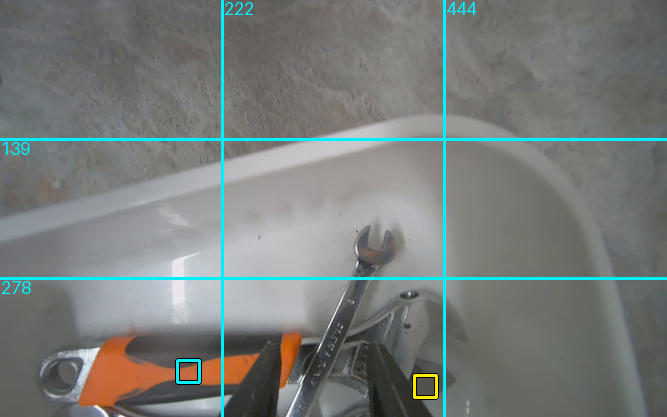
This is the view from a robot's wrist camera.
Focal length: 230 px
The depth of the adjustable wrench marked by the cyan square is 10 cm.
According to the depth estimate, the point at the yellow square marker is 13 cm from the camera.
